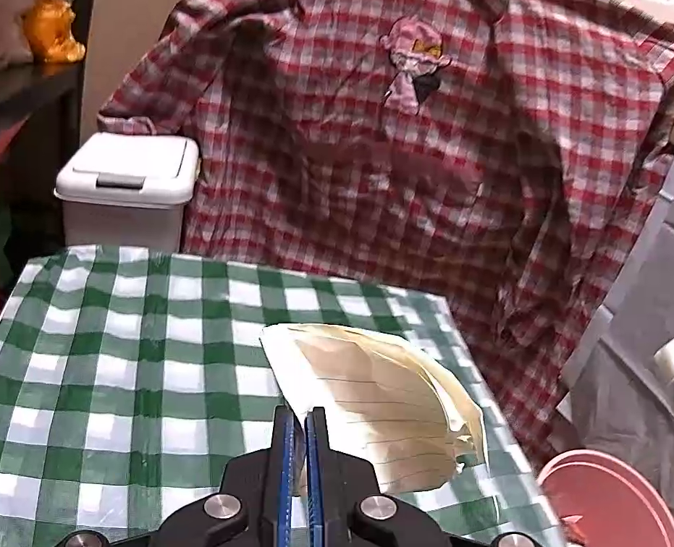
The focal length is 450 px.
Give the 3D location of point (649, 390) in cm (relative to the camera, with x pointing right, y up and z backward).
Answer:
(42.0, -14.4, -47.3)

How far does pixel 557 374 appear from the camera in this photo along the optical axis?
0.64 m

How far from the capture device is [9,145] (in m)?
0.57

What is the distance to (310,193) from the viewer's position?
0.79 meters

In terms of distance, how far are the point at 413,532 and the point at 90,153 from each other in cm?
66.6

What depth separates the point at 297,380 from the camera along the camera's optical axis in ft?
0.41

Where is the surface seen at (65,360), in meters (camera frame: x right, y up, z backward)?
(-0.215, -0.066, -0.301)

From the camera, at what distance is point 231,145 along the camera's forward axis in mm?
733

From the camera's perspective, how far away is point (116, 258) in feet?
1.40

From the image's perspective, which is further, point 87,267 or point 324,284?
point 324,284

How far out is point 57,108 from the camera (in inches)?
23.88

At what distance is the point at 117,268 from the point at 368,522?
416mm

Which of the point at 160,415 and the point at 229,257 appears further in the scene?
the point at 229,257

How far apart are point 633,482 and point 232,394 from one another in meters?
0.49

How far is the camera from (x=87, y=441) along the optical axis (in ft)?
0.83

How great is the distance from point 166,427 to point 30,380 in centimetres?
11.8

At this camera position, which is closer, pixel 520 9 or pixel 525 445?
pixel 520 9

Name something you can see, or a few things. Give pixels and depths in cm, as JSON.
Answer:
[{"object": "red plaid shirt", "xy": [410, 126], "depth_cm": 67.8}, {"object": "flip lid", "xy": [127, 184], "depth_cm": 52.1}, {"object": "green-and-white checked cloth", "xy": [127, 358], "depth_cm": 32.6}]
